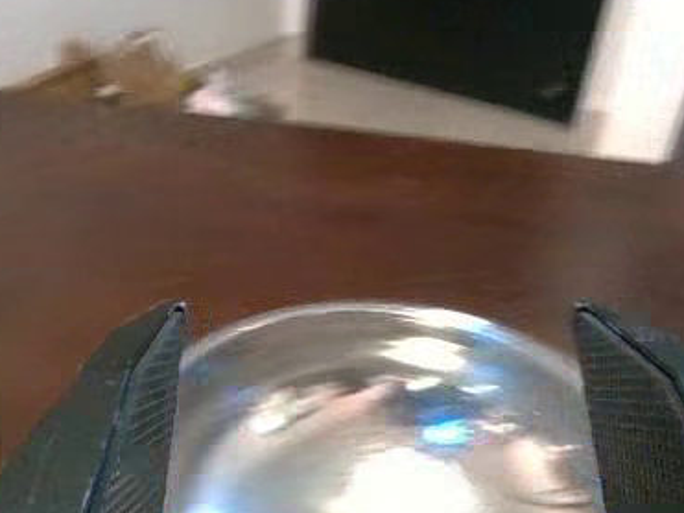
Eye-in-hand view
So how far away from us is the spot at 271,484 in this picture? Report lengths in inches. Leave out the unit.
9.3
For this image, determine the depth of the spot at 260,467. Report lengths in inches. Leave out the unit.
9.5
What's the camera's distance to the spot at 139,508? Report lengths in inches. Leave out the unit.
3.1
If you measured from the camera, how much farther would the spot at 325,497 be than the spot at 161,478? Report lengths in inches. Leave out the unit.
5.9
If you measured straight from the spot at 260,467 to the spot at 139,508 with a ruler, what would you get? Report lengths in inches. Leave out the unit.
6.5
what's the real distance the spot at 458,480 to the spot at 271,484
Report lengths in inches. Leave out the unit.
2.4
